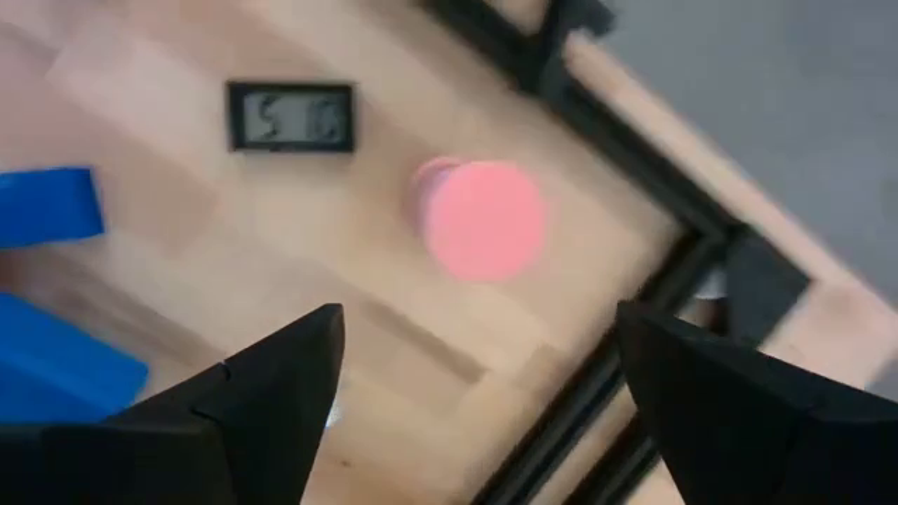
Prompt: width of the display at pixel (292, 115)?
A) 3.4 cm
B) 1.8 cm
C) 12.5 cm
D) 6.5 cm
Response: A) 3.4 cm

Prompt: I need to know which of the pink cap at pixel (480, 216) and the display at pixel (292, 115) is farther from the camera.
A) the pink cap
B) the display
Response: B) the display

Prompt: How long is the display at pixel (292, 115), as best you can tell?
A) 12.2 cm
B) 24.0 cm
C) 6.2 cm
Response: C) 6.2 cm

